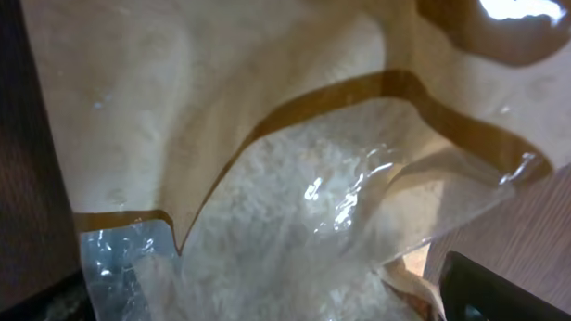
How far away from the viewer does the spot at [15, 94] sit?
3.2 inches

What's the depth of the spot at [163, 291] in this frame?
2.9 inches

depth from camera for the spot at [542, 220]
4.8 inches

What is the range offset of the spot at [28, 160] behind the spot at [264, 103]?
1.5 inches

Give me the depth of the spot at [226, 144].
2.3 inches

How far from the camera would you say the spot at [48, 163] is?
3.5 inches

I'm wondering how far the spot at [28, 160] is from the spot at [542, 220].
7.3 inches

